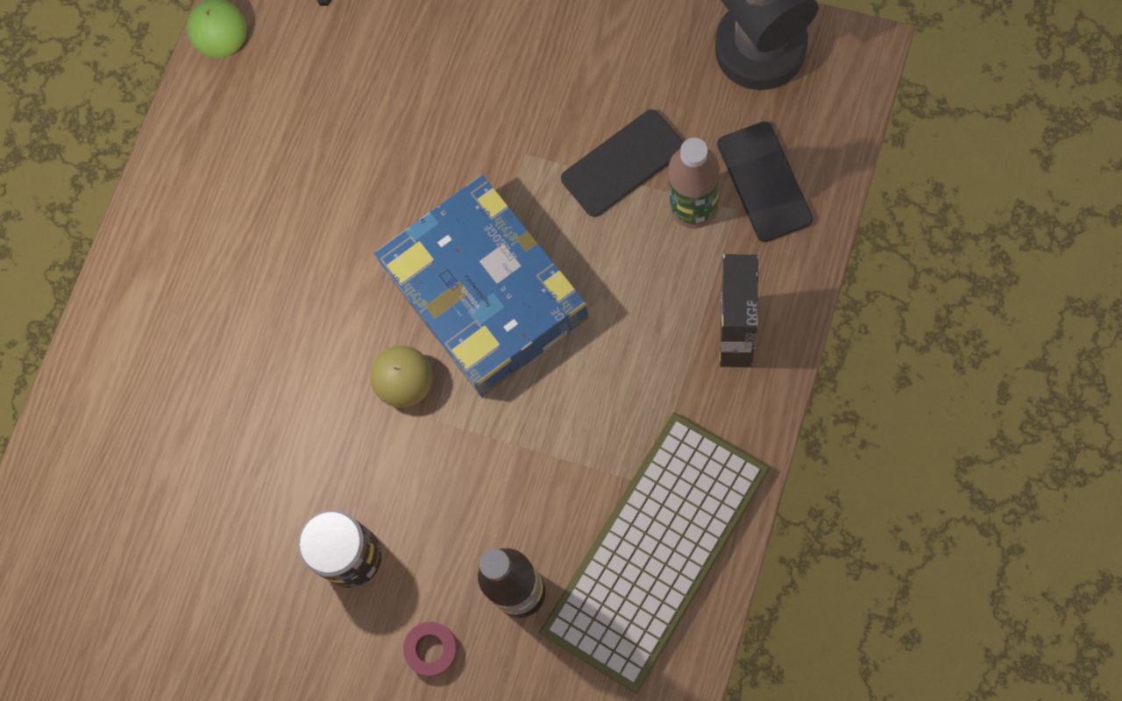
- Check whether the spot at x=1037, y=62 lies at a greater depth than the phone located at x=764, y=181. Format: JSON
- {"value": true}
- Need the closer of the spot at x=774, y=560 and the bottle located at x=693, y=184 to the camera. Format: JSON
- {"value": "bottle located at x=693, y=184"}
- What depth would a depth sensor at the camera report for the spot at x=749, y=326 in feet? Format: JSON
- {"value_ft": 5.3}
